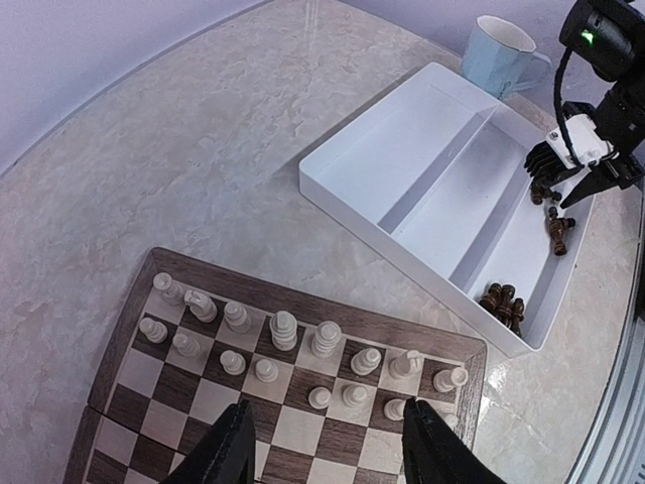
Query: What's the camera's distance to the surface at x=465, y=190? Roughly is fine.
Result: About 36 centimeters.
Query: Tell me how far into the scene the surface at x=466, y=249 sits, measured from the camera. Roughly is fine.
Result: About 32 centimeters.
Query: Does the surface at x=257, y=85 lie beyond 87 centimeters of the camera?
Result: Nope.
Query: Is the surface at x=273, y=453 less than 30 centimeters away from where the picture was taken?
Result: Yep.
